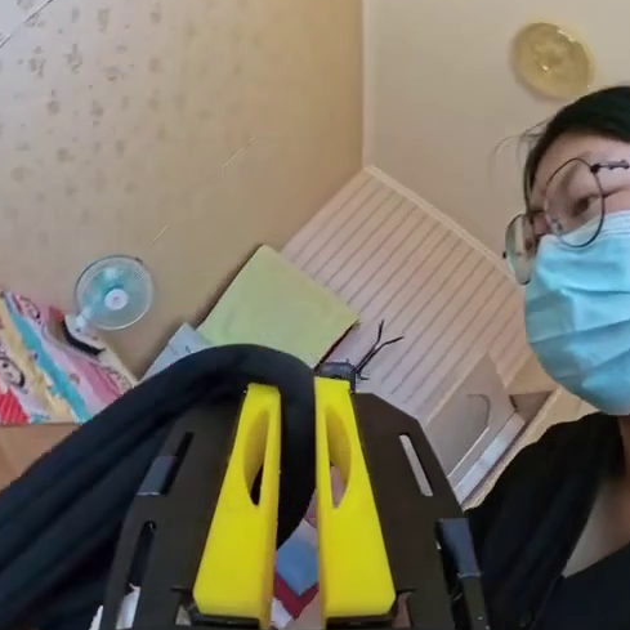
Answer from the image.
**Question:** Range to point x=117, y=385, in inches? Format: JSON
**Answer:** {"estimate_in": 63.0}

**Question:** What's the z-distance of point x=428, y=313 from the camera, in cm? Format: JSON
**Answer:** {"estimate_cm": 325.8}

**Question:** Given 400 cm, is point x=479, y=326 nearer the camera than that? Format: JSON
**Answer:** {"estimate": true}

